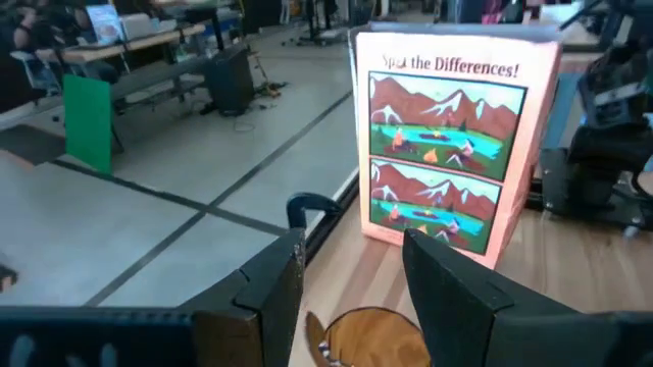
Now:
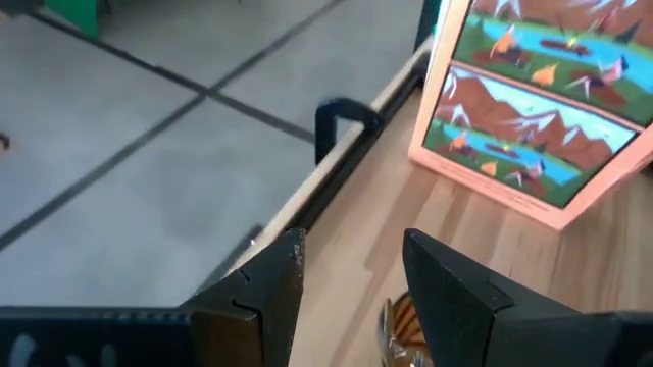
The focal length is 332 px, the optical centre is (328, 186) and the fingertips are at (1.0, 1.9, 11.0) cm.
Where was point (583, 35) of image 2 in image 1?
[440, 129]
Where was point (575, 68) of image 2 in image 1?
[446, 149]
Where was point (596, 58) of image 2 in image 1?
[454, 142]
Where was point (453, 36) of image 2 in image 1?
[366, 138]
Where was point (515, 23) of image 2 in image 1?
[400, 126]
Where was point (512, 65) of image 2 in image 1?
[409, 153]
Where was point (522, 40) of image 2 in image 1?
[408, 136]
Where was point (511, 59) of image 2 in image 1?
[406, 149]
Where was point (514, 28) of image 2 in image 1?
[401, 129]
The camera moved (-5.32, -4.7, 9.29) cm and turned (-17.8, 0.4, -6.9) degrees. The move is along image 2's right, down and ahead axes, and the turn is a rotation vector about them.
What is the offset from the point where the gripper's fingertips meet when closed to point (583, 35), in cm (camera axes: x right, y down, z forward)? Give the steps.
Match in image 1: (440, 129)
Lens distortion: small
With the camera's turn undone = (440, 129) rotated by (17.8, -0.4, 6.9) degrees = (462, 30)
Shift in x = 462 - 583 = -121 px
Pixels from centre = 462 - 328 = 134 px
Depth = (focal length × move right - pixels from centre × move ahead) / shift = (332 × (-5.32) - 134 × 9.29) / (-121) = (-1766.24 - 1244.86) / (-121) = -3011.1 / (-121) = 24.9 cm
Right of the camera ≈ 19.4 cm
Down from the camera ≈ -11.5 cm
Offset = (right, down, depth) - fingertips = (19.4, -11.5, 24.9) - (1.0, 1.9, 11.0) = (18.4, -13.4, 13.9) cm
Would closing now pinch that exact spot? no
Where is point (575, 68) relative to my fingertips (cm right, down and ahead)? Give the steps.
Match in image 1: (446, 149)
Lens distortion: small
With the camera's turn undone = (446, 149) rotated by (17.8, -0.4, 6.9) degrees = (463, 54)
Shift in x = 463 - 575 = -112 px
Pixels from centre = 463 - 328 = 135 px
Depth = (focal length × move right - pixels from centre × move ahead) / shift = (332 × (-5.32) - 135 × 9.29) / (-112) = (-1766.24 - 1254.15) / (-112) = -3020.39 / (-112) = 27.0 cm
Right of the camera ≈ 20.4 cm
Down from the camera ≈ -9.7 cm
Offset = (right, down, depth) - fingertips = (20.4, -9.7, 27.0) - (1.0, 1.9, 11.0) = (19.4, -11.6, 16.0) cm
Would closing now pinch that exact spot? no
